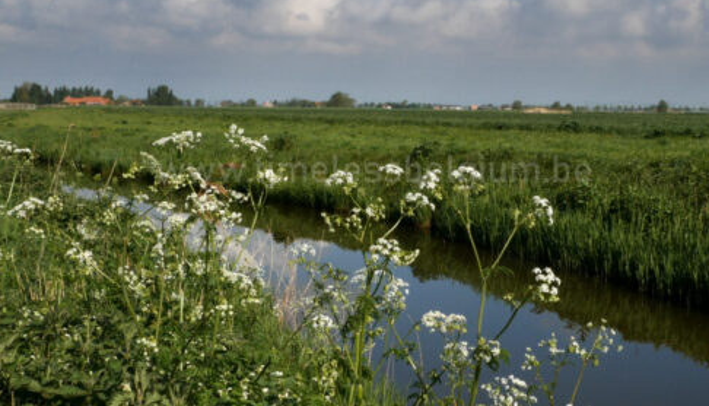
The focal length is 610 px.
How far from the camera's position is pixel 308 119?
245ft

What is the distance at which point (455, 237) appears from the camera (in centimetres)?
1466

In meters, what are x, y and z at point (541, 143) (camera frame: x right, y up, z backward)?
(9.78, 3.08, -31.47)

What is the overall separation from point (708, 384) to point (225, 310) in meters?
6.23

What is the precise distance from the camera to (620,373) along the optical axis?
7836mm

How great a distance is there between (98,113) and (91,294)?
272 ft

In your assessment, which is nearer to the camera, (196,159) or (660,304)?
(660,304)

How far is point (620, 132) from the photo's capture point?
44.7 meters

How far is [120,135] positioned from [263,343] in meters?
36.4

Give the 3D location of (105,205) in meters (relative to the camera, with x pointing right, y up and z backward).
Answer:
(-3.05, -0.02, -7.69)

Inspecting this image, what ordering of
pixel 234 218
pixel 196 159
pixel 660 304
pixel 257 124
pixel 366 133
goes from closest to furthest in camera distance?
pixel 234 218
pixel 660 304
pixel 196 159
pixel 366 133
pixel 257 124

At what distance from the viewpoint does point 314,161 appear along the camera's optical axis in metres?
24.4

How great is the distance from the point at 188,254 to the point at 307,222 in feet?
41.5

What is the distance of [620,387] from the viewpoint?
290 inches

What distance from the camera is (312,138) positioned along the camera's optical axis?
3597 cm

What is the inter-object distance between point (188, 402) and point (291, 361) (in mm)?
2945

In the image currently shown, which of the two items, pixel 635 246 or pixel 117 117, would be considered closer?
pixel 635 246

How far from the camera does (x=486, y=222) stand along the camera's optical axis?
13.5 m

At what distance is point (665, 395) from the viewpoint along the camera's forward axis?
23.8 ft

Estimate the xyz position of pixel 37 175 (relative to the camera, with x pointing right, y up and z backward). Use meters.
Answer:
(-7.99, 0.70, -15.85)

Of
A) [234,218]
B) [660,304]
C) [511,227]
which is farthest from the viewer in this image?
[511,227]

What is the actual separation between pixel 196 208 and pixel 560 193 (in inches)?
466

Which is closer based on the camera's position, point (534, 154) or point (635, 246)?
point (635, 246)
